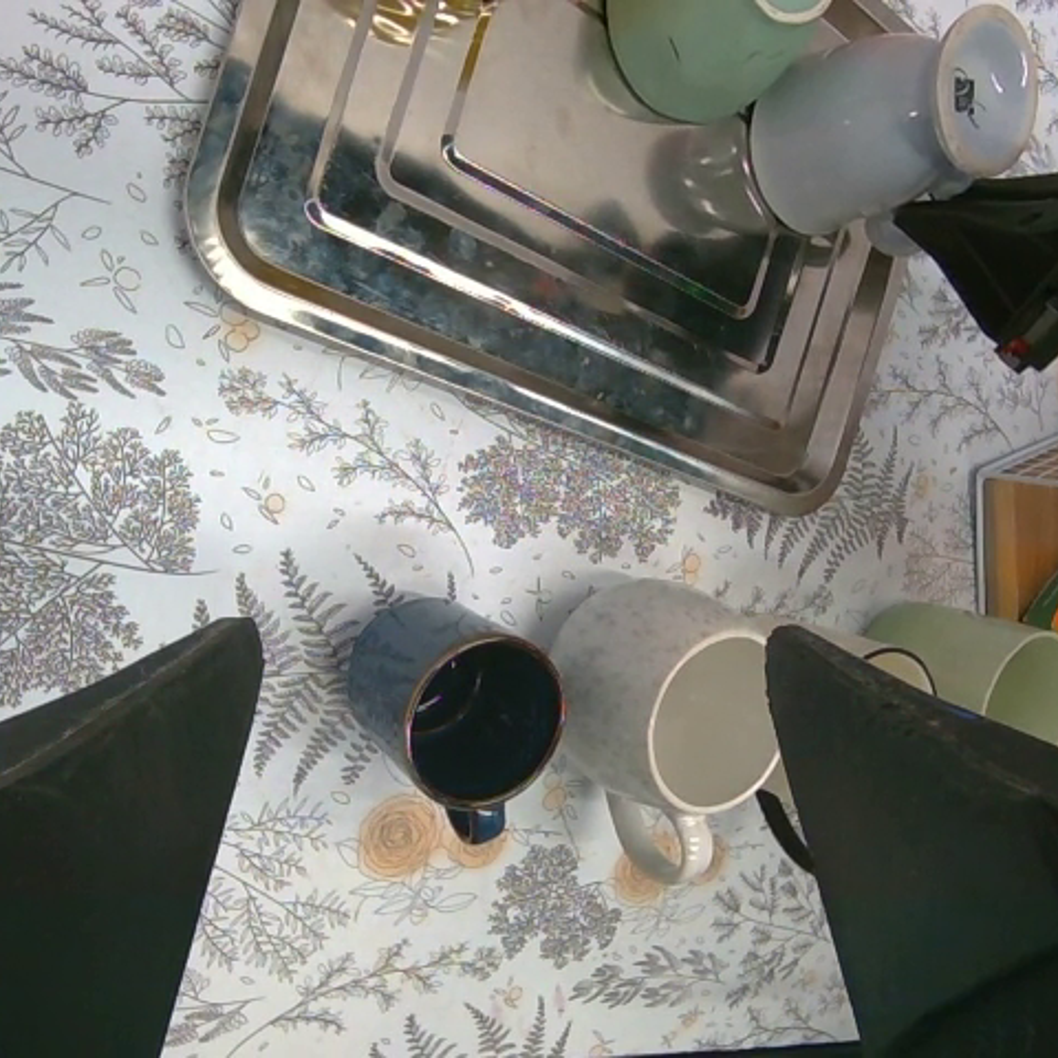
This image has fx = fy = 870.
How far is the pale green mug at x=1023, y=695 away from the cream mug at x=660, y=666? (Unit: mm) It's about 283 mm.
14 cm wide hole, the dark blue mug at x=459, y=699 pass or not yes
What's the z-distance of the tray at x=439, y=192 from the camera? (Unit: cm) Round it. Roughly 35 cm from the viewpoint.
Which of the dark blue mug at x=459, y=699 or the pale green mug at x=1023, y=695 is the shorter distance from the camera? Going with the dark blue mug.
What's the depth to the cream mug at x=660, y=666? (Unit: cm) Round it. Depth: 33 cm.
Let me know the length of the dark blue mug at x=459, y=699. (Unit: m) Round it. Roughly 0.09 m at its longest.
